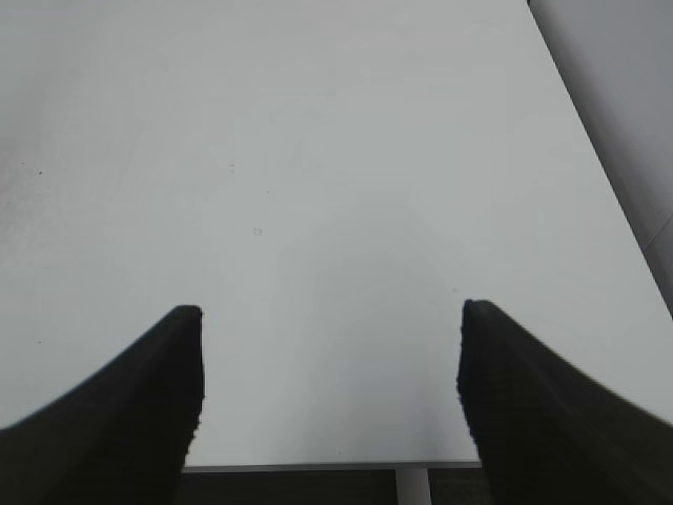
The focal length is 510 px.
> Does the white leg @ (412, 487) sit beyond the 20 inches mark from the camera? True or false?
False
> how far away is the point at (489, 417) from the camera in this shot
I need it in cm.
10.3 centimetres
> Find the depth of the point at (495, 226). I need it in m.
0.456 metres
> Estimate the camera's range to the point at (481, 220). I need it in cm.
46.0 centimetres
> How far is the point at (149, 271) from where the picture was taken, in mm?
429 millimetres
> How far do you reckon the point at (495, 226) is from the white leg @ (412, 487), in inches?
8.8 inches
